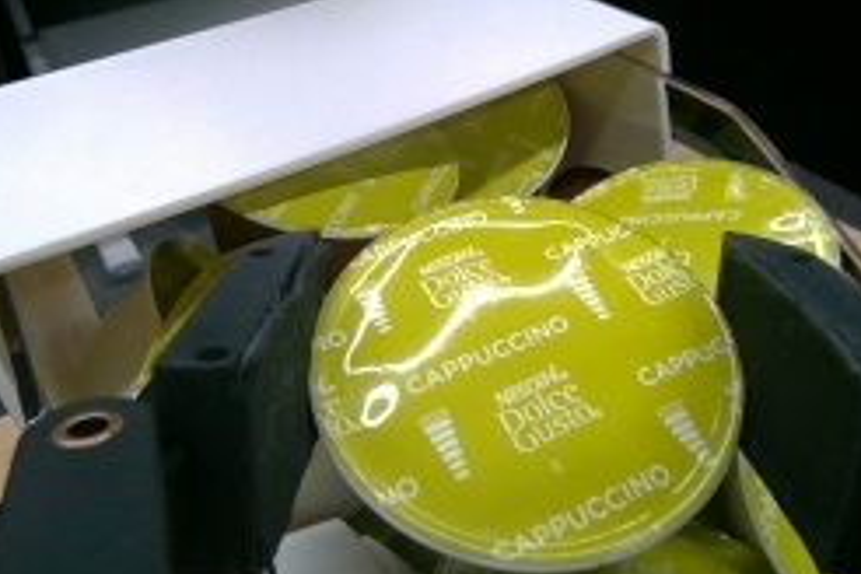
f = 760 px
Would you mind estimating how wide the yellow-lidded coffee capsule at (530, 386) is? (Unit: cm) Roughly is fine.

5

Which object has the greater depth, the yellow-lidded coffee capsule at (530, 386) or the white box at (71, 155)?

white box

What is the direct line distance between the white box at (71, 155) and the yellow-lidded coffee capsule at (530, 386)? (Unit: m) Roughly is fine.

0.09

